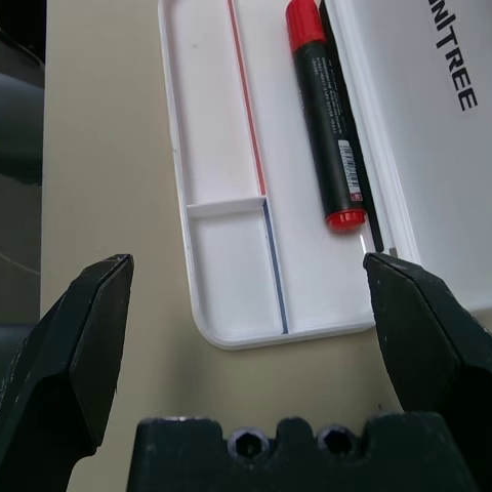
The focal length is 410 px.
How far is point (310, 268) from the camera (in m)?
0.182
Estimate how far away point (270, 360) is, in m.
0.175
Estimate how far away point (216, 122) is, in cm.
20.2
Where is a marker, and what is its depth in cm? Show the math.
Location: (340, 192)
Edges: (306, 118), (342, 111)
Size in the image = √((342 - 306)² + (118 - 111)²) = 37 px
Actual size ≈ 1.7 cm
Distance = focal length · actual size / size in the image = 410 · 1.7 / 37 = 18.8 cm
